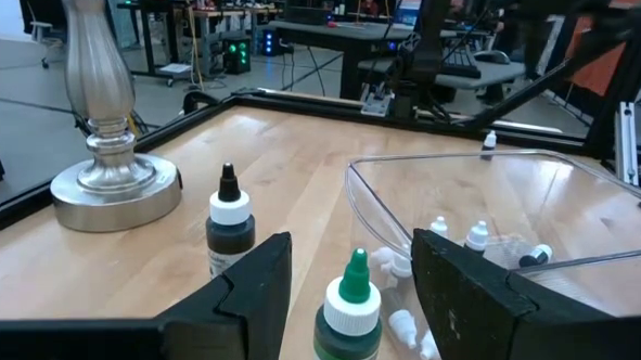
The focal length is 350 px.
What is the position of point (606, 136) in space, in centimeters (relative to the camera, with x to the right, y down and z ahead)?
(50.3, -7.7, 61.6)

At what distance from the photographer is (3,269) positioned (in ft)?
0.938

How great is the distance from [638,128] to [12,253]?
33.61 inches

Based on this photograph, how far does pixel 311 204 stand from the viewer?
1.384 feet

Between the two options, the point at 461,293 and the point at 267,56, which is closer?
the point at 461,293

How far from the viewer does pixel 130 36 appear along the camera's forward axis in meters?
3.977

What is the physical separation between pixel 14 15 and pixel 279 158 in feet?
17.262

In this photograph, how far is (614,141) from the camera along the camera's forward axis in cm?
60.9

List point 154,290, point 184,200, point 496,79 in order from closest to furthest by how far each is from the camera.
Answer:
point 154,290
point 184,200
point 496,79

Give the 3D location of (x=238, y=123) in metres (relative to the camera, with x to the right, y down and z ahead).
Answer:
(-0.154, -0.106, 0.653)

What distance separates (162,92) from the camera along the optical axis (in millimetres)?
3263

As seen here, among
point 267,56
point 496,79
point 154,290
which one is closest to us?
point 154,290

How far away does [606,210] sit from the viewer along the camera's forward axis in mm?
479

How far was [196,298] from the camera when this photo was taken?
64 mm

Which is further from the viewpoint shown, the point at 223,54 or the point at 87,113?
the point at 223,54

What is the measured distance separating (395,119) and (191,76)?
3270 mm

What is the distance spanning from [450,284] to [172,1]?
4.056m

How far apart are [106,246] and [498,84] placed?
110.5cm

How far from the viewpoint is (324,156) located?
1.806 feet

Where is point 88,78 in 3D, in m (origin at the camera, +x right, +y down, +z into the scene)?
(-0.209, -0.091, 0.310)

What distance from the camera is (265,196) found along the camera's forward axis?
1.403 feet

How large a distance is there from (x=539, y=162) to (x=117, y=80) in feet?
2.137

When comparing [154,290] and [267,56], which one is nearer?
[154,290]
